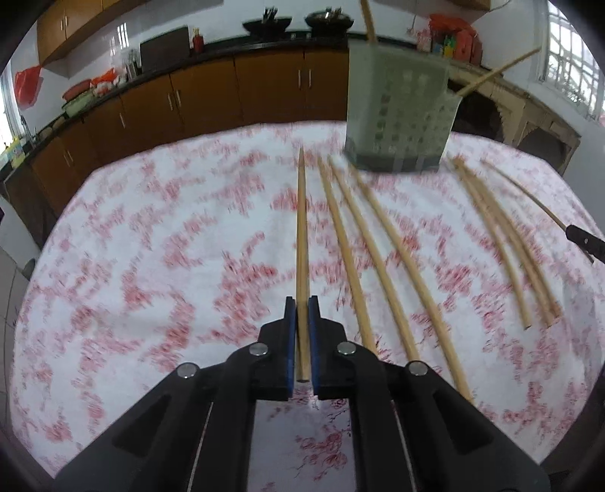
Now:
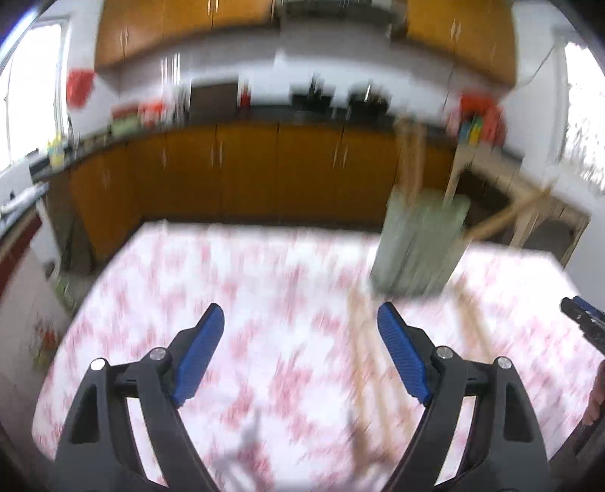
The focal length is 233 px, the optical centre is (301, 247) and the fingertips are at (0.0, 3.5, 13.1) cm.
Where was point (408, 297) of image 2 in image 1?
[397, 173]
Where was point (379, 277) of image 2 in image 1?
[356, 144]
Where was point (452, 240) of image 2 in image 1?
[436, 93]
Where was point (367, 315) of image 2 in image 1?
[347, 188]
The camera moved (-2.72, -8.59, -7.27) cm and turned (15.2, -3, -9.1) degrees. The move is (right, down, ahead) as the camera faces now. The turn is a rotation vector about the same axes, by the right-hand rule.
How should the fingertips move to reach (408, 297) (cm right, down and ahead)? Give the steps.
In image 1: (397, 173)
Lens distortion: too large to triangulate
Estimated depth ≈ 31.9 cm
Right of the camera ≈ 16.1 cm
Down from the camera ≈ 7.6 cm
From the fingertips = (right, down, depth) - fingertips = (16.1, 7.6, 31.9) - (0.0, 3.5, 13.1) = (16.1, 4.1, 18.8) cm
Between the fingers? no
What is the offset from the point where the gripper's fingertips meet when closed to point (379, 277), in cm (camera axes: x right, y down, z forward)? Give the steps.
In image 1: (356, 144)
Lens distortion: too large to triangulate
Estimated depth ≈ 32.2 cm
Right of the camera ≈ 11.3 cm
Down from the camera ≈ 4.5 cm
From the fingertips = (right, down, depth) - fingertips = (11.3, 4.5, 32.2) - (0.0, 3.5, 13.1) = (11.3, 1.0, 19.1) cm
Between the fingers? no
